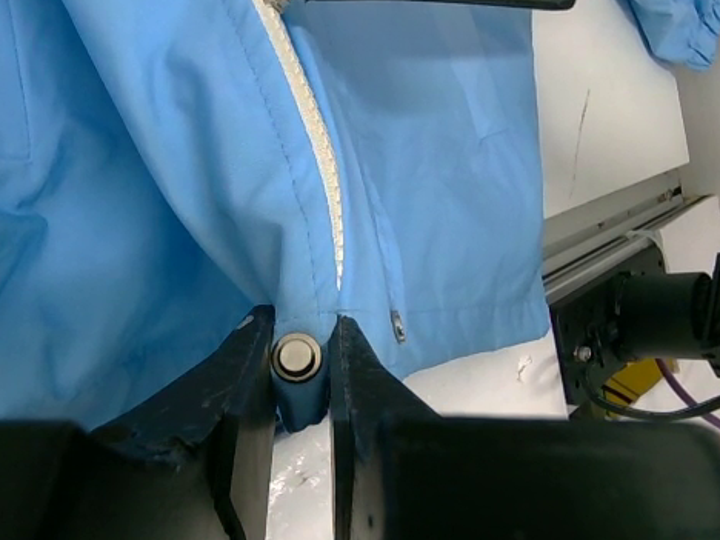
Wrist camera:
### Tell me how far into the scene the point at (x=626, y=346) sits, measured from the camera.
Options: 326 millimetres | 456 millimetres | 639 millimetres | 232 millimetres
456 millimetres

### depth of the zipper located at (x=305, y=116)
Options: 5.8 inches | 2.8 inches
5.8 inches

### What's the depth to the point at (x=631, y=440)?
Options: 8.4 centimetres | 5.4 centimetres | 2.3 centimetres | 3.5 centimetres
3.5 centimetres

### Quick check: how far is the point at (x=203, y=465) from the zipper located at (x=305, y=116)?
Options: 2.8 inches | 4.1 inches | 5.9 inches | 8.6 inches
4.1 inches

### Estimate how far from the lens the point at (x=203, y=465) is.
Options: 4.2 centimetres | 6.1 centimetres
6.1 centimetres

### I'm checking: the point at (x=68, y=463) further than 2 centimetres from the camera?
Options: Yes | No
Yes

